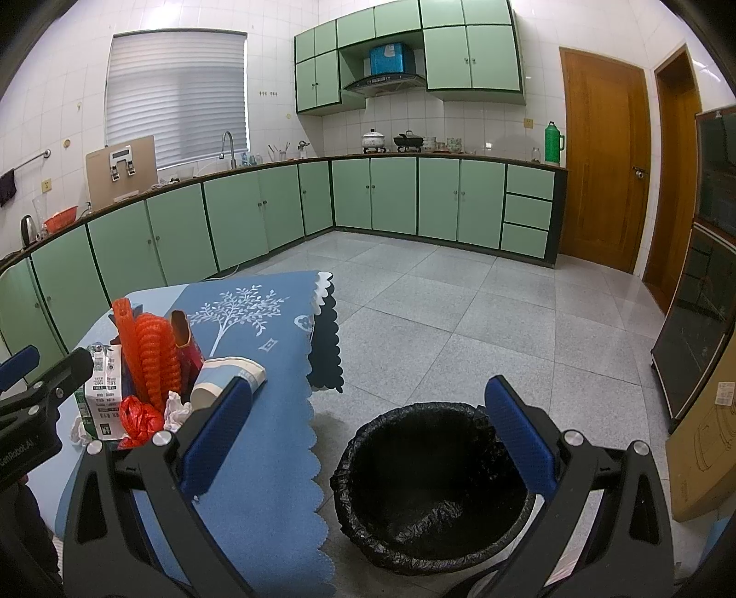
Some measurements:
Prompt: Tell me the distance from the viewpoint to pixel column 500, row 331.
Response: 119.9 cm

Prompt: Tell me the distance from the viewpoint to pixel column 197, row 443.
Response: 6.7 cm

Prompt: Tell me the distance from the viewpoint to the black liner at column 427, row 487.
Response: 54.8 cm

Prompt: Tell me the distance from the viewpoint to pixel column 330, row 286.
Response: 63.3 cm

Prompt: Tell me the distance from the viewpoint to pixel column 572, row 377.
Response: 88.7 cm

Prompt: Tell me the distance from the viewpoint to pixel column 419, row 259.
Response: 200.7 cm

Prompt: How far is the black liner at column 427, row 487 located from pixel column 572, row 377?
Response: 77.0 cm

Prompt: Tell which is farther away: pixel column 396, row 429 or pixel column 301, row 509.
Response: Pixel column 396, row 429

